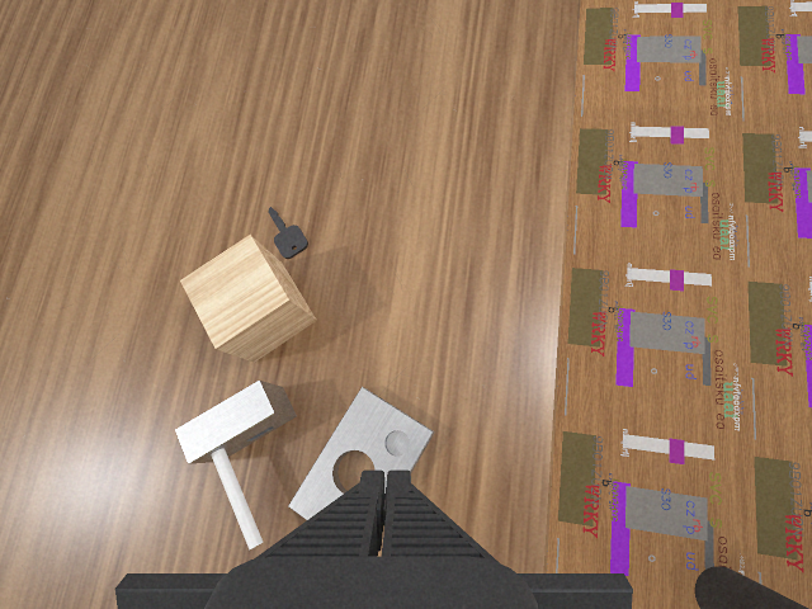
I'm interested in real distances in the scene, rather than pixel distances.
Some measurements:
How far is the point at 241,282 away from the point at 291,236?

About 77 millimetres.

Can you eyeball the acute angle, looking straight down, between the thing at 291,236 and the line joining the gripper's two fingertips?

About 58°.

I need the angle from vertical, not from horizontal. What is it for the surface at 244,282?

About 90°.

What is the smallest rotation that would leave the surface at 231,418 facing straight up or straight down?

About 0°.

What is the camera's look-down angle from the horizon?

About 72°.

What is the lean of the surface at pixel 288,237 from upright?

About 90°.

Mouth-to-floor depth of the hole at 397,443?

About 6 millimetres.

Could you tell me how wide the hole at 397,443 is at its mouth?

About 17 millimetres.

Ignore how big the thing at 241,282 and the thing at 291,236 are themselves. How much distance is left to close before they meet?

About 4 millimetres.

